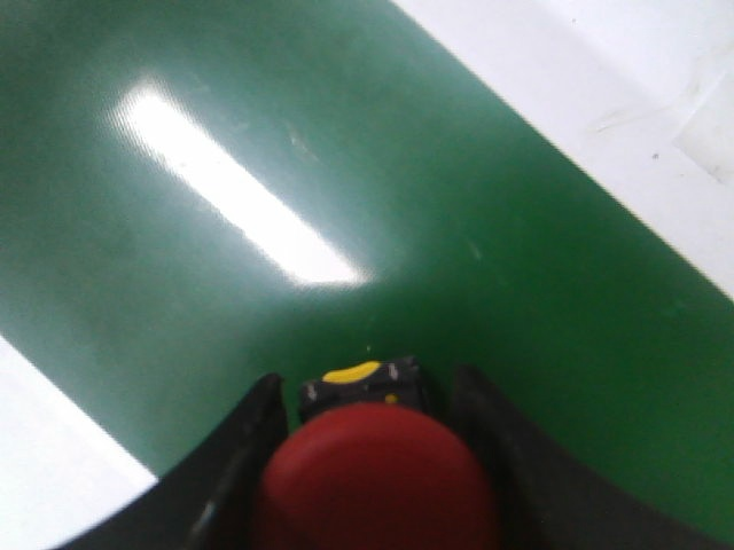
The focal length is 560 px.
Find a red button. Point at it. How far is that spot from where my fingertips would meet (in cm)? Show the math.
Where the fingertips would meet: at (373, 415), depth: about 11.7 cm
Red button: at (379, 481), depth: about 8.6 cm
Forward = object depth - fingertip depth = 8.6 - 11.7 = -3.1 cm
Right of the fingertips: about 0.1 cm
Down from the fingertips: about 0.2 cm
Total distance = sqrt(forward^2 + right^2 + down^2) = sqrt((-3.1)^2 + 0.1^2 + 0.2^2) = 3.1 cm
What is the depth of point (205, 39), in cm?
16.9
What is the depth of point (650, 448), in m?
0.17
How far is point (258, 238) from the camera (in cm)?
16.7
